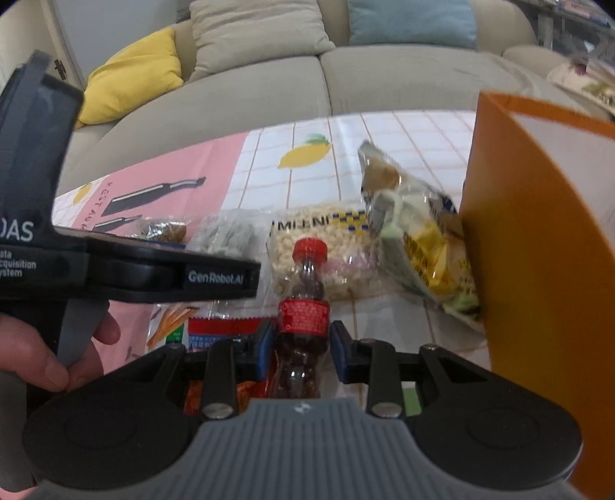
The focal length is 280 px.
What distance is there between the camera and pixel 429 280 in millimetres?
135

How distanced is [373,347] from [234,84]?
2.197ft

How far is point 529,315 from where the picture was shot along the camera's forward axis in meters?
0.101

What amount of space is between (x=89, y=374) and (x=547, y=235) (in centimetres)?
22.5

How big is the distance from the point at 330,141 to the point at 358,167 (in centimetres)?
7.1

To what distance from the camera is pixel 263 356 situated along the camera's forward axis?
0.097 m

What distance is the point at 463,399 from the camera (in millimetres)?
54

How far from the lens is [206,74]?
68.6 cm

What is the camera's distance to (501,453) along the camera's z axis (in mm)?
36

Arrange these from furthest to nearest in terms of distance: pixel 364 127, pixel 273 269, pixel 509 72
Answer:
1. pixel 509 72
2. pixel 364 127
3. pixel 273 269

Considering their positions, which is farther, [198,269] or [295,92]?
[295,92]

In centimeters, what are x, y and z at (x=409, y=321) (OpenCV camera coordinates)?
(6.7, 3.9, 17.0)

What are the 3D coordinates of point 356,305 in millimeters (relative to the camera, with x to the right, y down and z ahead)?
(35, 30, 185)

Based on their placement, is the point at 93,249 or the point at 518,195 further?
the point at 518,195

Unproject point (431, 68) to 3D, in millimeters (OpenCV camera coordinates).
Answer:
(273, -407, 473)

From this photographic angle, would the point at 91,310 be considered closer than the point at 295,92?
Yes

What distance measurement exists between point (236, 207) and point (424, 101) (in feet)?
1.148

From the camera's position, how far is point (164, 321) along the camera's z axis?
189mm

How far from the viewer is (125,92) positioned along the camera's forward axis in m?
0.679

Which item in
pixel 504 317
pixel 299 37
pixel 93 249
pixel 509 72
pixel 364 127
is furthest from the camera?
pixel 299 37

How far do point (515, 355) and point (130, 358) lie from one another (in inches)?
10.03

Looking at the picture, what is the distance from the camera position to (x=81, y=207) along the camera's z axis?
37.7 cm

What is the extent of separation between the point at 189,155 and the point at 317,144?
195 millimetres
